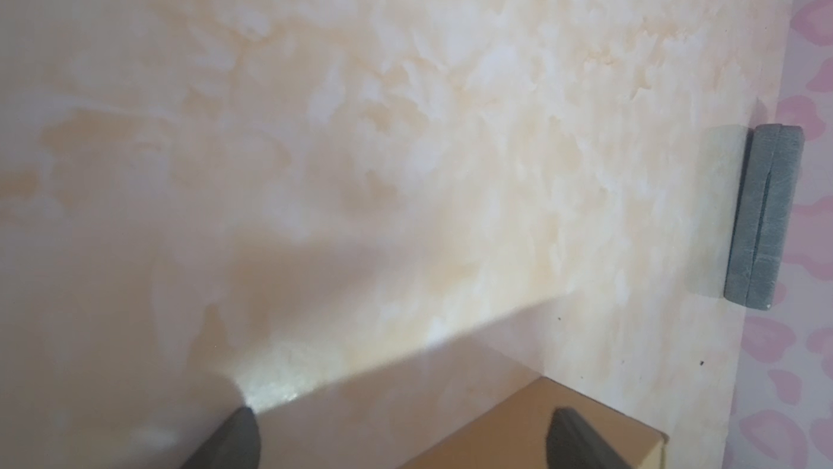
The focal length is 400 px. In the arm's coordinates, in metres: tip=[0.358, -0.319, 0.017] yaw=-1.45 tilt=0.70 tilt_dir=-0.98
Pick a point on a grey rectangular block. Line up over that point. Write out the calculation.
Grey rectangular block: pixel (770, 216)
Where the gripper would land: (339, 378)
Error right in the picture: about 0.435 m
Error up in the picture: about -0.007 m, after correcting for the viewing angle (in raw pixels, the point is above the landing spot)
Picture right, in the arm's axes = (cos(yaw), sin(yaw)) = (cos(-1.45), sin(-1.45)) = (0.121, -0.993)
Picture up, in the arm's axes = (-sin(yaw), cos(yaw)) = (0.993, 0.121)
Move = error right * picture right + error up * picture up = 0.435 * (0.121, -0.993) + (-0.007) * (0.993, 0.121) = (0.046, -0.433) m
New position = tip + move = (0.358, -0.319) + (0.046, -0.433) = (0.404, -0.752) m
Length of the move = sqrt(0.046^2 + (-0.433)^2) = 0.435 m
Already lined up (within 0.02 m)? 0.435 >= 0.02, so no
